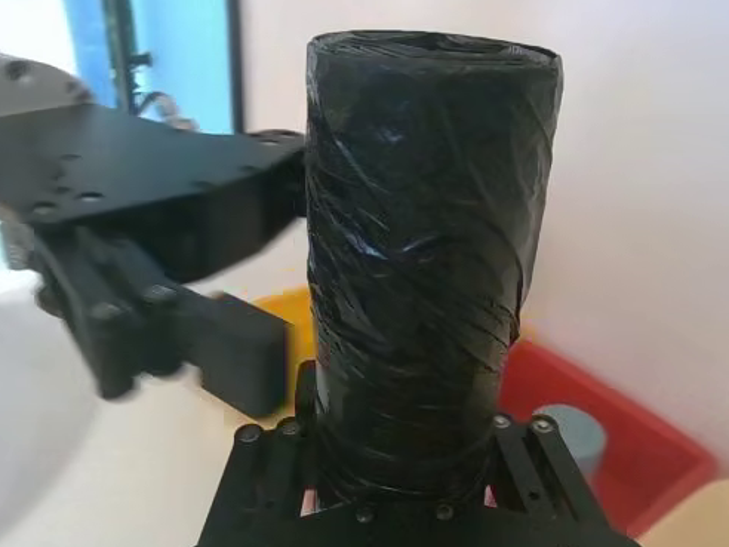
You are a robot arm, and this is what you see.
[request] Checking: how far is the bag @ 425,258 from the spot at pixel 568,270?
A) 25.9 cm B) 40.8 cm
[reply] B
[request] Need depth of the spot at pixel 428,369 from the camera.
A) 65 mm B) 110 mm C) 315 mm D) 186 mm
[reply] B
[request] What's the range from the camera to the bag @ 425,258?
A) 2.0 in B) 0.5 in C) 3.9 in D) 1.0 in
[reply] C
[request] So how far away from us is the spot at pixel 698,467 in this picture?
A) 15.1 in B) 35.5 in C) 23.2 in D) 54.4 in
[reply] A
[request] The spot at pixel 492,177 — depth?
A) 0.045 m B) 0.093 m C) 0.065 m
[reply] B
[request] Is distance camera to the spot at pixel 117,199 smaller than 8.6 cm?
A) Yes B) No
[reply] B
